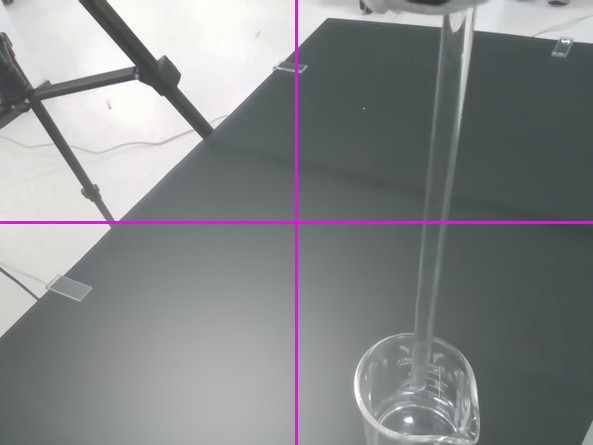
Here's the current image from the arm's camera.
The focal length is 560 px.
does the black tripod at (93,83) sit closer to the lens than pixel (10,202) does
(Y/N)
Y
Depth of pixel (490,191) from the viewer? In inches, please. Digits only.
21.8
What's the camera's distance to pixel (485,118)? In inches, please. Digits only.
25.3
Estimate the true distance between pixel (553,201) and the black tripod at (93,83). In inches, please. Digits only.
20.6
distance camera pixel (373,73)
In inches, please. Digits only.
29.5
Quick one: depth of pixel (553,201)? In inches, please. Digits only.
21.0
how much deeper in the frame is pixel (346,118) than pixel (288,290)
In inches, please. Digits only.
7.1
